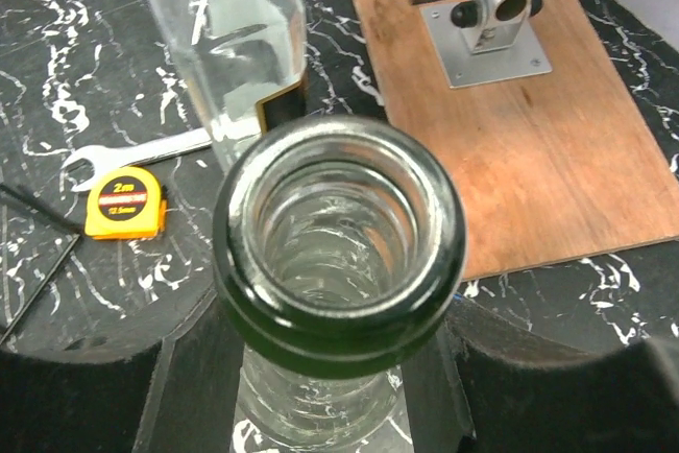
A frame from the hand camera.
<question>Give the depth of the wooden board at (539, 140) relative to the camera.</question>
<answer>I'd say 38.8 centimetres.</answer>
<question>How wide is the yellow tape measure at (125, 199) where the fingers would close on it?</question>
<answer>Roughly 5.9 centimetres.</answer>
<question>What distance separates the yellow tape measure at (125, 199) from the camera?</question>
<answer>It's roughly 35.2 centimetres from the lens.</answer>
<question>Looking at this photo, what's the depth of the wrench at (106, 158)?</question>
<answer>38.1 centimetres or so.</answer>
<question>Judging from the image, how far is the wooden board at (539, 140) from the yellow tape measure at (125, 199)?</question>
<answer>That's roughly 34.7 centimetres.</answer>
